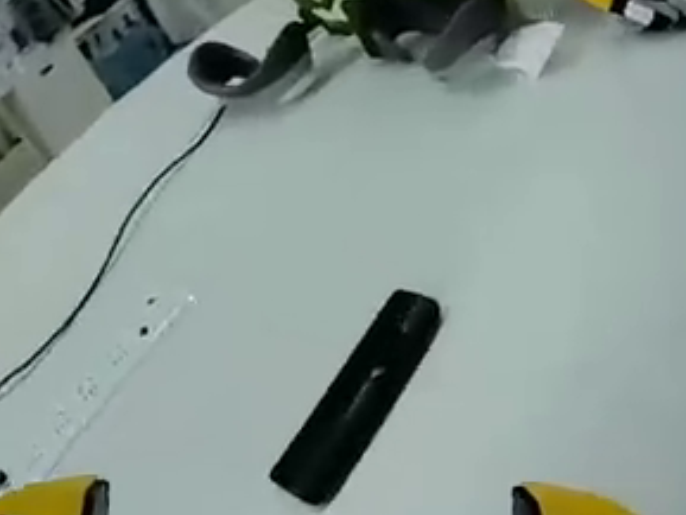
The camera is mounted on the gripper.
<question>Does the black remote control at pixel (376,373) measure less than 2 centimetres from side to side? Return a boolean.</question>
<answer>False</answer>
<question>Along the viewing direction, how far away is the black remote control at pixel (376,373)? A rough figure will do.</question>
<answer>Maybe 29 centimetres.</answer>
